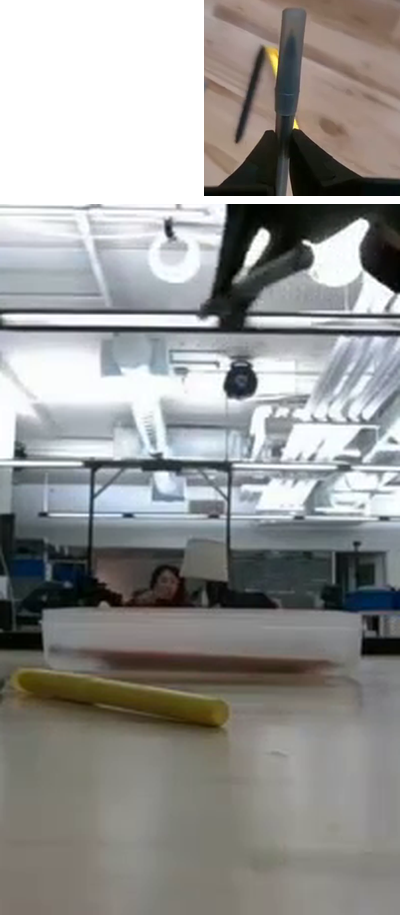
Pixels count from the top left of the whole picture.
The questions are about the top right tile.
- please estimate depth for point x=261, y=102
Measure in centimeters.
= 30.5
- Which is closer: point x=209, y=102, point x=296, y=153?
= point x=296, y=153
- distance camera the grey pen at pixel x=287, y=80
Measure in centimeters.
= 9.4
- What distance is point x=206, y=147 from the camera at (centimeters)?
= 33.5
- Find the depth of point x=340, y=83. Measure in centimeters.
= 28.0
